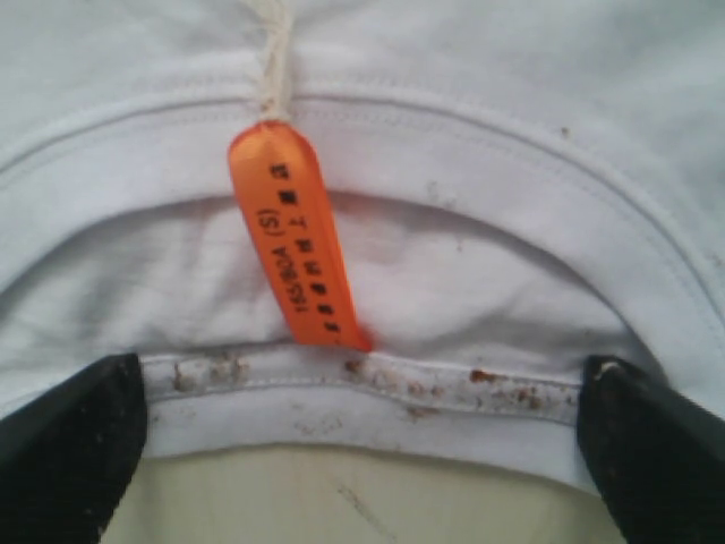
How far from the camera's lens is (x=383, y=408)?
12.2cm

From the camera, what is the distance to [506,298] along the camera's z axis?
4.47 inches

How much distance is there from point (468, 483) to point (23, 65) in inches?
4.97

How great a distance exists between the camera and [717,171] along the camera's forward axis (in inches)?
4.33

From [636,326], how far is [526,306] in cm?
2.2

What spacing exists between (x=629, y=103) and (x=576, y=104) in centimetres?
1.0

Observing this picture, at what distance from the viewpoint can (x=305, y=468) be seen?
128mm

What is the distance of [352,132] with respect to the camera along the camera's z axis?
107 mm

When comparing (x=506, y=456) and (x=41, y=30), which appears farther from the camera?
(x=506, y=456)

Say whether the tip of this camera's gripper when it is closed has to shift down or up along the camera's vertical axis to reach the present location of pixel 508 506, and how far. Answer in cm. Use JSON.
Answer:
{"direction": "down", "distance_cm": 2.8}

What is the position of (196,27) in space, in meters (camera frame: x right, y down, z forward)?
(-0.030, -0.040, 0.103)

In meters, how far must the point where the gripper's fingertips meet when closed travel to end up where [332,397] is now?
0.008

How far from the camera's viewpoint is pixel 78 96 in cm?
10.6

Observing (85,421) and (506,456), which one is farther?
(506,456)

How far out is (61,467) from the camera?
0.294ft

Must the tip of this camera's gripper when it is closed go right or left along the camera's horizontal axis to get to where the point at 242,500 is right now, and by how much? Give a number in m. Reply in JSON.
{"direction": "left", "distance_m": 0.029}

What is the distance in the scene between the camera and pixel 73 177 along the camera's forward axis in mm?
110

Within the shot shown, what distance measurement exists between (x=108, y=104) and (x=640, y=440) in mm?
114

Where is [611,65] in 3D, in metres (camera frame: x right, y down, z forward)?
(0.046, -0.034, 0.104)

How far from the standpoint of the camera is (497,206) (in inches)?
4.29

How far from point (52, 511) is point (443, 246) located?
0.263 feet

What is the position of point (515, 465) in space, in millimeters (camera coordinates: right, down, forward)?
(35, 49, 126)

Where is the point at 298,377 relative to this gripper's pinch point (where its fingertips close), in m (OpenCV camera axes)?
(-0.015, -0.003, 0.002)

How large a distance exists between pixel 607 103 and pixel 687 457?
62mm
